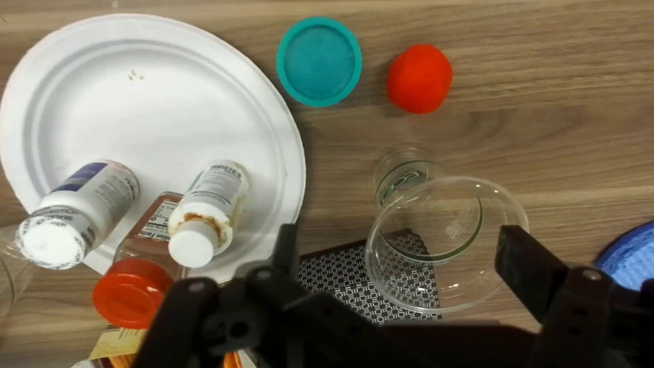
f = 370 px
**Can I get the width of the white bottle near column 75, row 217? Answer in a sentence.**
The span of the white bottle near column 75, row 217 from edge to edge is 4.5 centimeters.

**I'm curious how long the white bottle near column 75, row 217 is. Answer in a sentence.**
A ruler laid along the white bottle near column 75, row 217 would read about 8.9 centimeters.

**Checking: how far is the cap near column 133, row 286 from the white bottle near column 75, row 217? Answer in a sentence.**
Taking depth into account, the cap near column 133, row 286 and the white bottle near column 75, row 217 are 5.9 centimeters apart.

